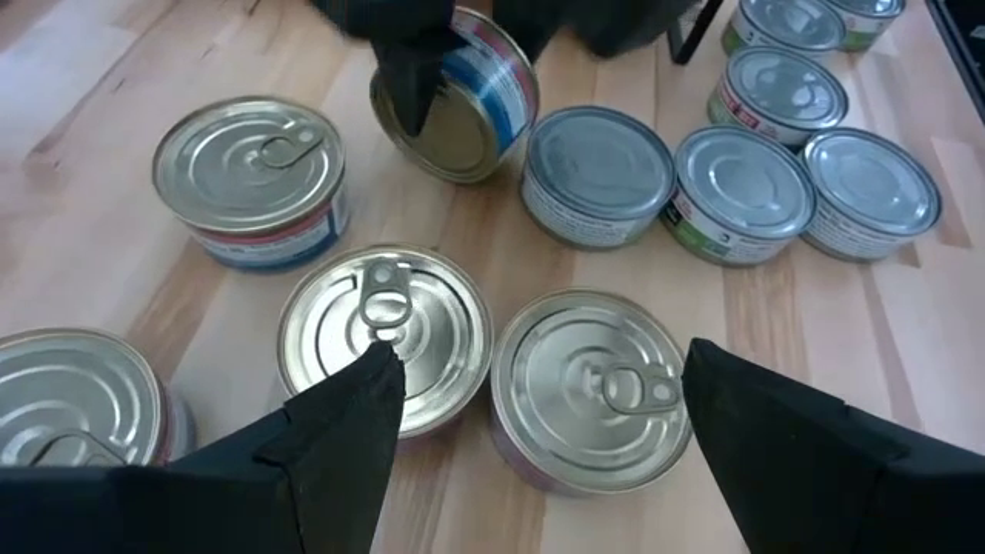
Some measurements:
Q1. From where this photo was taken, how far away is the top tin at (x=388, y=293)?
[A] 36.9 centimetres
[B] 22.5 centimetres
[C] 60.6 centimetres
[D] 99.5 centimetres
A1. B

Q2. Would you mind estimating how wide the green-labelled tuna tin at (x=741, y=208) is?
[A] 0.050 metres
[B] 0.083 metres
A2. B

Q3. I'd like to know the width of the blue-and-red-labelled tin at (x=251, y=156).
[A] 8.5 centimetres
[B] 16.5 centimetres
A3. A

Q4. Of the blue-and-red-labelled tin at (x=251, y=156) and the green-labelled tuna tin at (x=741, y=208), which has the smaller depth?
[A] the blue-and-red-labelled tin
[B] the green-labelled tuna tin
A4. A

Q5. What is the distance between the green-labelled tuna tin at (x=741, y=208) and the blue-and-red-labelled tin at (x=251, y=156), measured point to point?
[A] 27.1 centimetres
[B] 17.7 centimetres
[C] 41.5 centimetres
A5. A

